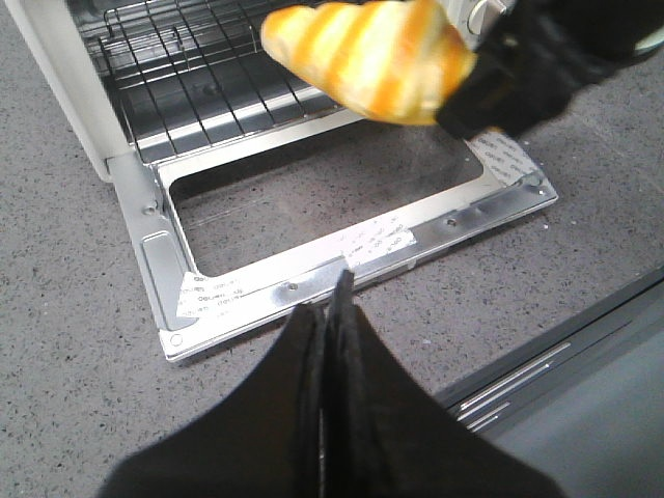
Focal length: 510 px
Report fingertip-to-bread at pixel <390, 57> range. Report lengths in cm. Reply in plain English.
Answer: Something like 19.9 cm.
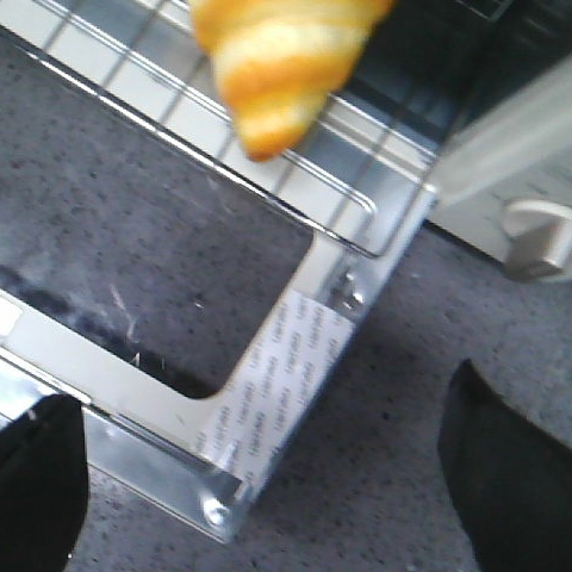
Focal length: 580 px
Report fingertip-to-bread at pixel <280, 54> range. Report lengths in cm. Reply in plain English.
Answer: Something like 11.1 cm.
